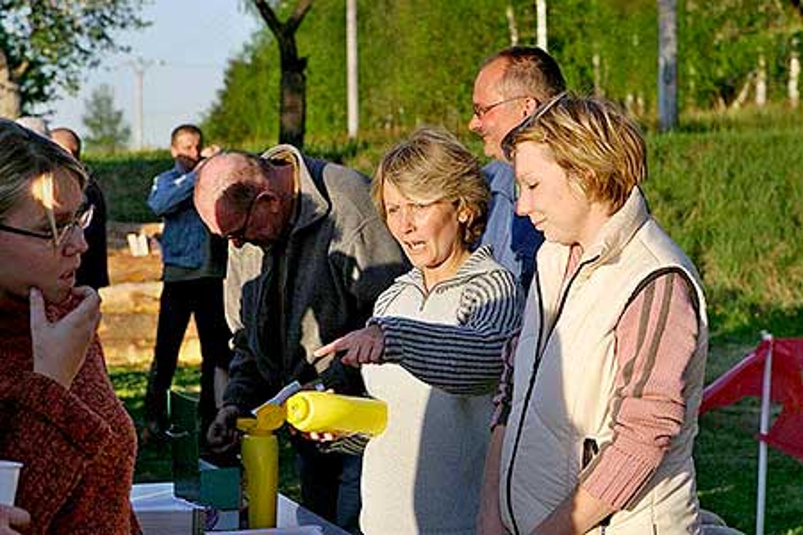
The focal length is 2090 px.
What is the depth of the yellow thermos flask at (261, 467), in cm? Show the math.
Edge pixels: (254, 418), (262, 528)
Physical size ≈ 23.7 cm
Apparent size = √((262 - 254)² + (528 - 418)²) = 110 px
Depth = focal length × physical size / apparent size = 2090 × 23.7 / 110 = 450.3 cm
